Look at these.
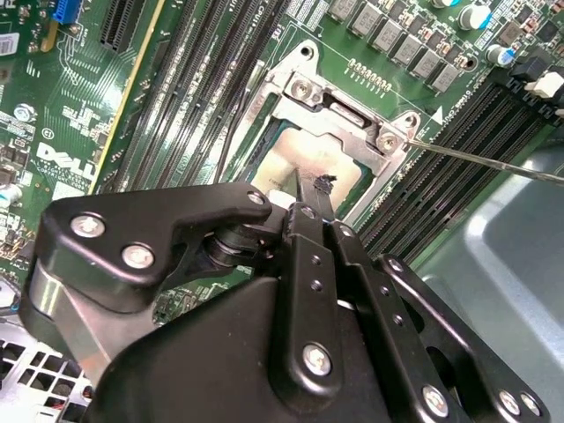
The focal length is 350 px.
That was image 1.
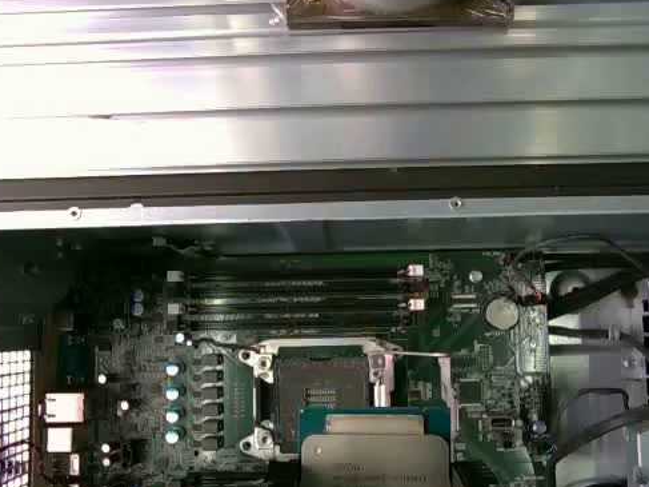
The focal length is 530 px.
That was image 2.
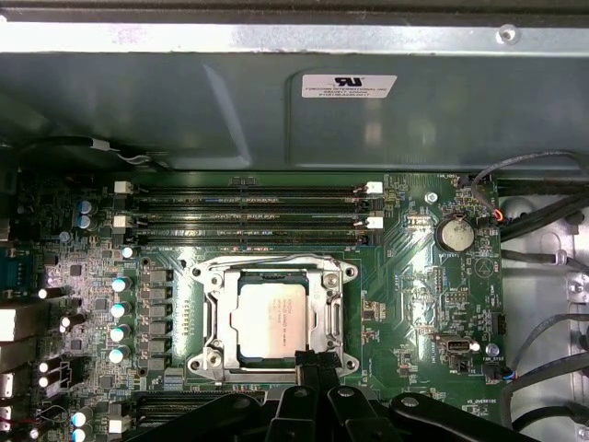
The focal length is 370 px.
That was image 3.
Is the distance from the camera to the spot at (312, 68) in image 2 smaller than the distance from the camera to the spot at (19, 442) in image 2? No
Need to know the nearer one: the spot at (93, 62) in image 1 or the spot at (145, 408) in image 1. The spot at (145, 408) in image 1
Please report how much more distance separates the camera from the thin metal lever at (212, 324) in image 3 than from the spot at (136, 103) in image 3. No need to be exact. 8 cm
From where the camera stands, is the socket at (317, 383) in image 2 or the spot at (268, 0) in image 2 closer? The socket at (317, 383) in image 2
